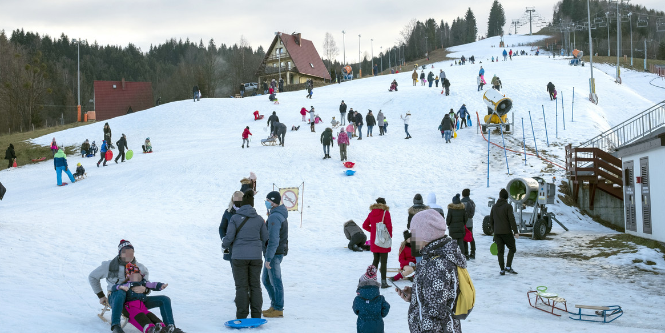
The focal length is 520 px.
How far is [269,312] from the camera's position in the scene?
730 cm

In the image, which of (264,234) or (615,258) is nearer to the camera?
(264,234)

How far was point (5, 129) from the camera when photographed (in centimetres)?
5760

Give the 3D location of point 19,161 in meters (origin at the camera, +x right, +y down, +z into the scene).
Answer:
(-19.17, -0.32, 31.78)

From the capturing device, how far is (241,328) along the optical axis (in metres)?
6.64

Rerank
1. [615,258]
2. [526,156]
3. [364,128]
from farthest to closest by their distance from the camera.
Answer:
[364,128], [526,156], [615,258]

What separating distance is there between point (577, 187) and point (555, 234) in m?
4.22

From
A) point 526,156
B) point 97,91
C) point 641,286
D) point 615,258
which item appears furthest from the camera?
point 97,91

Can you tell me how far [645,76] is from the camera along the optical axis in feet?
195

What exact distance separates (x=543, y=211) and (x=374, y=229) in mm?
7962

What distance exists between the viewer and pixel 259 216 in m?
6.87

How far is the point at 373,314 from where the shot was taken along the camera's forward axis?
502 centimetres

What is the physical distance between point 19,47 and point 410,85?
185 ft

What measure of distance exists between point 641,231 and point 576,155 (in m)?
5.33

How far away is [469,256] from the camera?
1199 cm

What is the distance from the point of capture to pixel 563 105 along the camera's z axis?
105ft

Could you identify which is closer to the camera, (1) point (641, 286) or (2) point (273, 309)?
(2) point (273, 309)

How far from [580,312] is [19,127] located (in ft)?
214

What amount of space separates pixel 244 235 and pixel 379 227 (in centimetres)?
320

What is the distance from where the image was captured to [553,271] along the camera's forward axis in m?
10.8

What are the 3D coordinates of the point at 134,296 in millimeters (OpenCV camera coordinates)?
(-2368, 1556, 6206)

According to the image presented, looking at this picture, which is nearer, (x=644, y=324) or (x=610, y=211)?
(x=644, y=324)

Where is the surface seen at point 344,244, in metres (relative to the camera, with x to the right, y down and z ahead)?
(0.32, 2.10, 14.00)
